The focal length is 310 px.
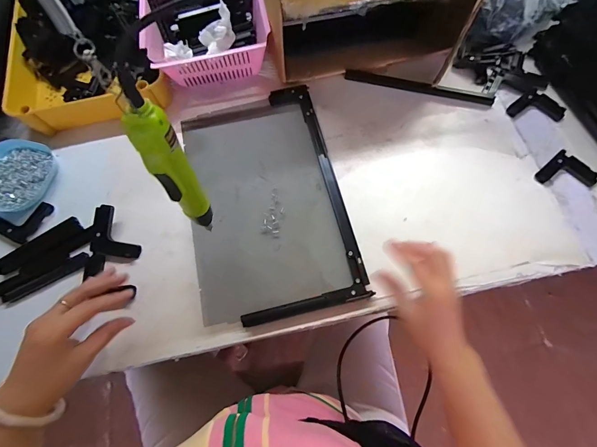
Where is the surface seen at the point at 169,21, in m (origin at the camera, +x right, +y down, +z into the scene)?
(-0.235, -0.370, 0.571)

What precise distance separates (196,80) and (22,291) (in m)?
0.446

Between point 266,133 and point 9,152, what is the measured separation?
44.9cm

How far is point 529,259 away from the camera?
481 mm

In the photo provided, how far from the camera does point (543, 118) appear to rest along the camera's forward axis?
56.8 centimetres

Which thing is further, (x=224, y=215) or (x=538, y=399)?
(x=538, y=399)

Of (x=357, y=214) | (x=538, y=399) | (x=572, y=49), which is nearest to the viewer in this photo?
(x=357, y=214)

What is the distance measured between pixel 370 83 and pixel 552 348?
1.133 m

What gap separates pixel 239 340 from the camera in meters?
0.446

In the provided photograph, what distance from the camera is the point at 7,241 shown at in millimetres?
500

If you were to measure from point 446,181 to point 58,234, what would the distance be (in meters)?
0.638

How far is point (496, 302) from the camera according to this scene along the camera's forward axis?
114.3cm

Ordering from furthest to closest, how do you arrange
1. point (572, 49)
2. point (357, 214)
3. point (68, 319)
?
point (572, 49), point (357, 214), point (68, 319)

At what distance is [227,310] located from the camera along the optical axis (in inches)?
17.86

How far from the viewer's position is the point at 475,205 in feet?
1.682

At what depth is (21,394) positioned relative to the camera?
0.308 meters

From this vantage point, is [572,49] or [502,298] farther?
[502,298]

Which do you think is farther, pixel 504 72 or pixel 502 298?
pixel 502 298

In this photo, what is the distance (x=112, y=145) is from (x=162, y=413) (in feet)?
1.731

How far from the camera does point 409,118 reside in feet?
1.888

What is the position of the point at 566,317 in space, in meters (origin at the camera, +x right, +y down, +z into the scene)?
(0.958, 0.336, 1.111)

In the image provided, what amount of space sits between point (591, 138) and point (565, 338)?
34.42 inches

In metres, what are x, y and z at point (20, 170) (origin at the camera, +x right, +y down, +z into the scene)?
(-0.484, -0.092, 0.545)
